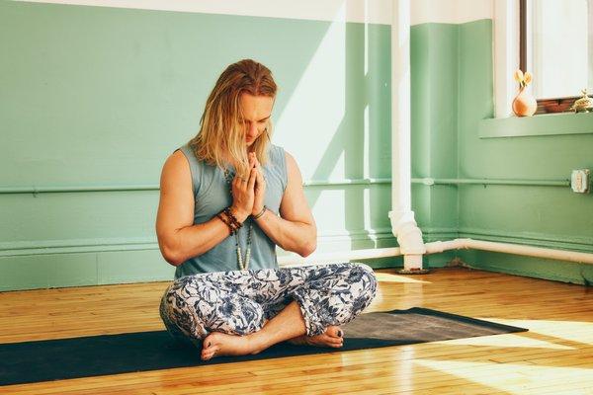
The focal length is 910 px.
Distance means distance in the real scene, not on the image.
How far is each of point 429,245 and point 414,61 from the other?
1.11 m

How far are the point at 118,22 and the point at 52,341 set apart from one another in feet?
6.72

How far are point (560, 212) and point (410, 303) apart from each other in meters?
1.20

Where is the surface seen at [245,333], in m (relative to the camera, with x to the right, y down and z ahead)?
(-0.16, 0.42, 2.81)

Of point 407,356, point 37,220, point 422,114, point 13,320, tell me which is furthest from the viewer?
point 422,114

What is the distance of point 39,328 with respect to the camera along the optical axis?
3.44 metres

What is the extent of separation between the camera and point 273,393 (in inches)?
94.4

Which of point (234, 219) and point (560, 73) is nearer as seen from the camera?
point (234, 219)

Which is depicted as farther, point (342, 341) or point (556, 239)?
point (556, 239)

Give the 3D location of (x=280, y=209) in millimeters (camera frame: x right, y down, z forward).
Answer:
(-55, 42, 3070)

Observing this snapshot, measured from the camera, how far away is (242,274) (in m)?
2.85

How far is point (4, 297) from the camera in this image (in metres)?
4.27

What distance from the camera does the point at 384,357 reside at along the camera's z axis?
111 inches

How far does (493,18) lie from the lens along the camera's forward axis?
517 centimetres

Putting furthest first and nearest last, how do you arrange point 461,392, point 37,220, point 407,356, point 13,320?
point 37,220 > point 13,320 > point 407,356 > point 461,392

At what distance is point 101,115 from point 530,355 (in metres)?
2.64

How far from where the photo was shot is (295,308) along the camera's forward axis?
2869 millimetres

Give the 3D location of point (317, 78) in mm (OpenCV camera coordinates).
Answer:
(120, -675, 5141)

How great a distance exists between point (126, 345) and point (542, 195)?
2600 millimetres

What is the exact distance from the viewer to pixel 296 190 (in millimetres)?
3059

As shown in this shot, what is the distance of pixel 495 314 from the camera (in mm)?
3656

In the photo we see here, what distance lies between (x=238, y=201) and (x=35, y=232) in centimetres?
205

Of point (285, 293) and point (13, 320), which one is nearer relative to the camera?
point (285, 293)
